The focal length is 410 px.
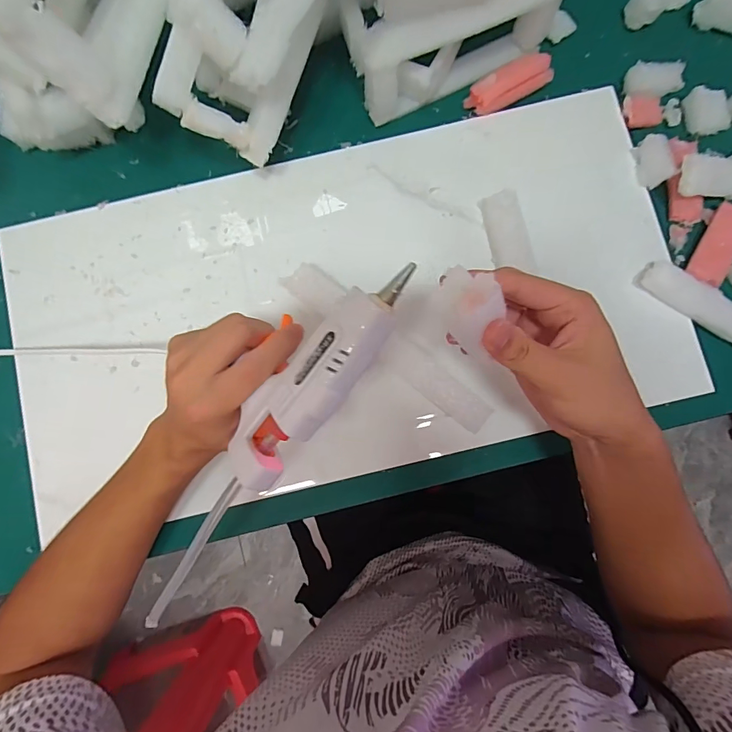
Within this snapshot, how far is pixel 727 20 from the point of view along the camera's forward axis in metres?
0.384

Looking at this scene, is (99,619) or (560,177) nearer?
(99,619)

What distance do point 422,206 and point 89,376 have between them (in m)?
0.341

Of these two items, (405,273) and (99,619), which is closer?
(405,273)

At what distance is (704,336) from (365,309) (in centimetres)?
34.1

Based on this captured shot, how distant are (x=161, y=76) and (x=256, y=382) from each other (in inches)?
9.74

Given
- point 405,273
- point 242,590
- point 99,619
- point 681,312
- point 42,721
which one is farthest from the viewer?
point 242,590

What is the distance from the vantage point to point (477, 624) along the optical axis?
30.8cm

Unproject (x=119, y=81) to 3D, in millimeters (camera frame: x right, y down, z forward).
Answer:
(-181, -209, 303)

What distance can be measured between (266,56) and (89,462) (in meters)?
0.359

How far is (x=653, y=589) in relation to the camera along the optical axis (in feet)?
1.045

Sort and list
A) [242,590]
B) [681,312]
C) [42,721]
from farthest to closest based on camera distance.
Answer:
[242,590] → [681,312] → [42,721]

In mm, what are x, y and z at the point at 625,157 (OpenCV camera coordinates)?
(238, -191, 380)

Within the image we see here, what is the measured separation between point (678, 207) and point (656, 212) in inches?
0.85

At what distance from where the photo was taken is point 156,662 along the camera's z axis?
870 mm

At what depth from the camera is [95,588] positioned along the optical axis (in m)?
0.303

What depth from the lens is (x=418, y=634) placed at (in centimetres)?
33.2

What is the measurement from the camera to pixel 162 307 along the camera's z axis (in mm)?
380

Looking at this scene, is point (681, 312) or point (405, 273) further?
point (681, 312)

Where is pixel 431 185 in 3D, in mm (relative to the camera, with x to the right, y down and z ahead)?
(62, -169, 388)

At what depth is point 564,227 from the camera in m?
0.397

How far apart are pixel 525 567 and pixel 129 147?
593 millimetres

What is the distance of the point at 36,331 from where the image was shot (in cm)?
37.4
